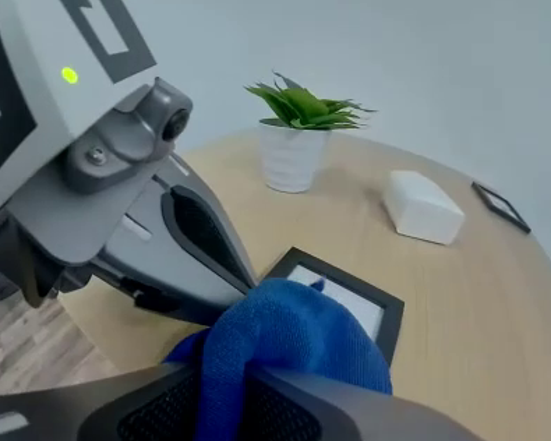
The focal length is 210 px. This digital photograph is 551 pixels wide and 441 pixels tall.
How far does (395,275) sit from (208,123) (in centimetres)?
116.4

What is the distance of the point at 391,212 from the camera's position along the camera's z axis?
0.300 m

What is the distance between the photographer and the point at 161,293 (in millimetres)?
79

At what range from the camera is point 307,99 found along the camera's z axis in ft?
0.832

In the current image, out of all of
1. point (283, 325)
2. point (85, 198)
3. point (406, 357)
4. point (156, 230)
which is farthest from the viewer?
point (406, 357)

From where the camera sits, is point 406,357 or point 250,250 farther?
point 250,250

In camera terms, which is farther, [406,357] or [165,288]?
[406,357]

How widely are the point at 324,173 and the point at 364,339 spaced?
0.364 meters

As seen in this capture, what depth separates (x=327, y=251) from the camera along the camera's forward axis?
227 millimetres

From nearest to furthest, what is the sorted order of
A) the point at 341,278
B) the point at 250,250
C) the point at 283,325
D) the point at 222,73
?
the point at 283,325, the point at 341,278, the point at 250,250, the point at 222,73

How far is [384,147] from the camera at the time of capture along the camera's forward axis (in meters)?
0.777

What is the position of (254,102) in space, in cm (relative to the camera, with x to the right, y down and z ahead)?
(-7.9, -55.5, 95.7)

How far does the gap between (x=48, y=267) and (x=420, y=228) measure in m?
0.350

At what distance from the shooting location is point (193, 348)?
0.087 metres

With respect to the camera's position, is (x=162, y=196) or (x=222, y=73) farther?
(x=222, y=73)

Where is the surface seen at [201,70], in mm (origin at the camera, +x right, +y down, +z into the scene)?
(-333, -783, 952)

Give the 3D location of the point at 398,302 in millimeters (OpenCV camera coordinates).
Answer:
(109, 65, 168)

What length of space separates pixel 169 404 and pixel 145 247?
0.200ft

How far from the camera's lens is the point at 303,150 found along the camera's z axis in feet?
0.950

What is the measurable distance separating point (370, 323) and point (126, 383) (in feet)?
0.535

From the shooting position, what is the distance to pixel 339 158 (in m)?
0.542

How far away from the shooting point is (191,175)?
4.97 inches

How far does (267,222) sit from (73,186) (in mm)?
220
